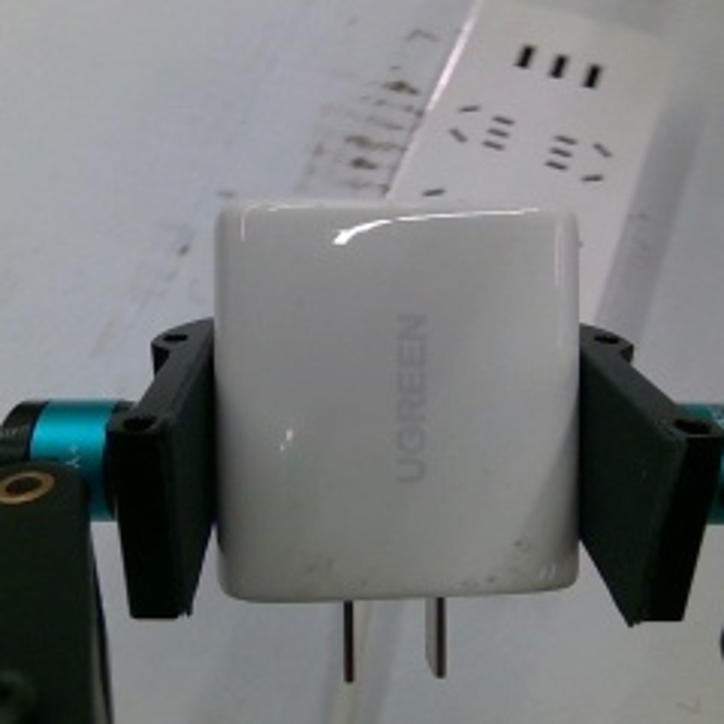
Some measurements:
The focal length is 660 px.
If the white UGREEN wall charger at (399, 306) and the power strip traded places, would the power strip then be on the right or left of the white UGREEN wall charger in the photo?
Options: right | left
left
To move the power strip onto the spot of the white UGREEN wall charger by the shortest path, which way does it go in the image, right or left?
Options: right | left
left
Would `dist(the white UGREEN wall charger) > dist(the power strip)` evaluate to true, with dist measured from the camera?
Options: yes | no
no
If the camera focused exactly on the power strip, would the white UGREEN wall charger be blurred because it lies in front of the focus or behind the focus?
Options: behind the focus | in front of the focus
in front of the focus
